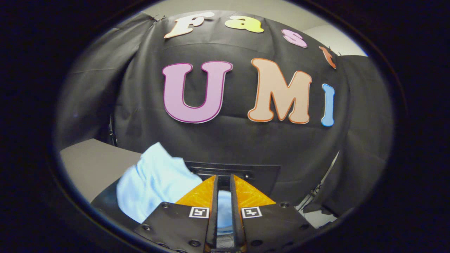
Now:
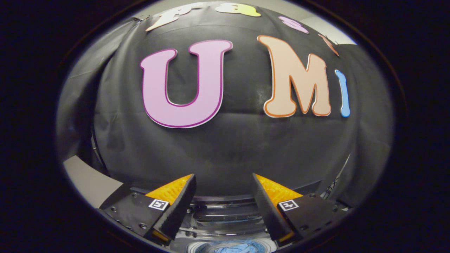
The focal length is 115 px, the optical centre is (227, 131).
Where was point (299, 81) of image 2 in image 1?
[278, 96]
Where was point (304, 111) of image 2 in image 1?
[281, 119]
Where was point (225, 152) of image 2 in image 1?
[219, 142]
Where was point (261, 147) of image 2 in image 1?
[245, 141]
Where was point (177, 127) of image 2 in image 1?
[188, 122]
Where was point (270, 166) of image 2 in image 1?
[252, 157]
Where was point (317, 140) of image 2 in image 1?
[293, 141]
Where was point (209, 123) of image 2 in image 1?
[210, 121]
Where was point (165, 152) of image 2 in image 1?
[176, 140]
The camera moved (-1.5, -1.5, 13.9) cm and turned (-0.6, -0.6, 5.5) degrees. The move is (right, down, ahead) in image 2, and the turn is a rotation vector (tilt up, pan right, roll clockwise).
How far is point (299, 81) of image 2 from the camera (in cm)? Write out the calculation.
Match in image 1: (278, 96)
Lens distortion: too large to triangulate
Depth by eye ≈ 26.5 cm
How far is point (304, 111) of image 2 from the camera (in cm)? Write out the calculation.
Match in image 1: (281, 119)
Lens distortion: too large to triangulate
Depth by eye ≈ 28.9 cm
